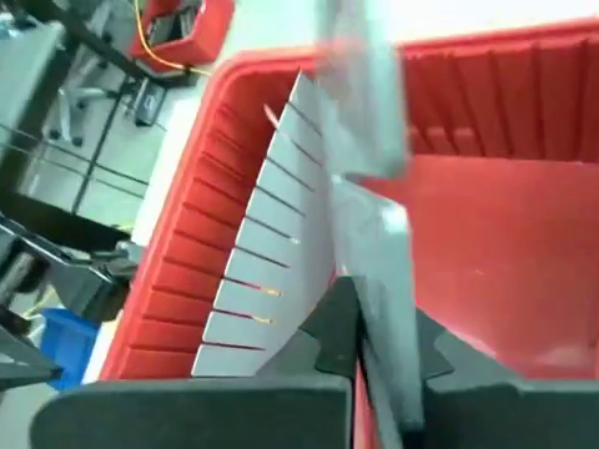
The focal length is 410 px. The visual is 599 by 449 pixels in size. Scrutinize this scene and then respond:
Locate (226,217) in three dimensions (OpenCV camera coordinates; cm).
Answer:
(-8.4, -0.8, 48.0)

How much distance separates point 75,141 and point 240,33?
1.408m

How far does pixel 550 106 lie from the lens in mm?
340

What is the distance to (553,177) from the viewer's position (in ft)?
1.341

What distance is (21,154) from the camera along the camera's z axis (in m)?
0.780

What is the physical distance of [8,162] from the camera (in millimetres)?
768

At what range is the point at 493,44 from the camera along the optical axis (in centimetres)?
30.1

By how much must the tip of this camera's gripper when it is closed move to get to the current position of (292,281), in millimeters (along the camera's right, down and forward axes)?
(-24, 47, 362)

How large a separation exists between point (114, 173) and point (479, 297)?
8.009 feet

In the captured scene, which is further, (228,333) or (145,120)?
(145,120)

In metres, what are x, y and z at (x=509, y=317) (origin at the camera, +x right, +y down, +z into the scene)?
(0.210, 0.093, 0.390)

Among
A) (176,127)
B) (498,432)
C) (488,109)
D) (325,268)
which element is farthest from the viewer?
(176,127)

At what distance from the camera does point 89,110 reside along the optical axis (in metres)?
2.877

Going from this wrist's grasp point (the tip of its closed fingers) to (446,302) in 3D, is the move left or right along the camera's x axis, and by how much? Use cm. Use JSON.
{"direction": "right", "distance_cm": 14.2}

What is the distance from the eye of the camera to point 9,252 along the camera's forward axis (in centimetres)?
35.5

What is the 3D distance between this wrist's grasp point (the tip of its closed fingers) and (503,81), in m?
0.303

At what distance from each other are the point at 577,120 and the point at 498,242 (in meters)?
0.138

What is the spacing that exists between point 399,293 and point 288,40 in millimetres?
2140

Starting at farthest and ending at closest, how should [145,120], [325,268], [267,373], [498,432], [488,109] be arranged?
[145,120] → [325,268] → [488,109] → [267,373] → [498,432]

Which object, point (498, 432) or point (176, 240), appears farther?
point (176, 240)

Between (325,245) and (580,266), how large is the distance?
272mm

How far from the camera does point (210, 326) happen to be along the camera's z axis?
1.280 feet

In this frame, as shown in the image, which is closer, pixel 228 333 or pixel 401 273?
pixel 401 273

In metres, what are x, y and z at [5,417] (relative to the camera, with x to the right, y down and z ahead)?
(-1.552, 1.020, 2.212)

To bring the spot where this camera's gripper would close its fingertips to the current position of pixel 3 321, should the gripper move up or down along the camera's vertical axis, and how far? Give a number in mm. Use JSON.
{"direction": "down", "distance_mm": 58}

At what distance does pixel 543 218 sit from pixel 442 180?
11.9 cm

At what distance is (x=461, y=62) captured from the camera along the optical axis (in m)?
0.325
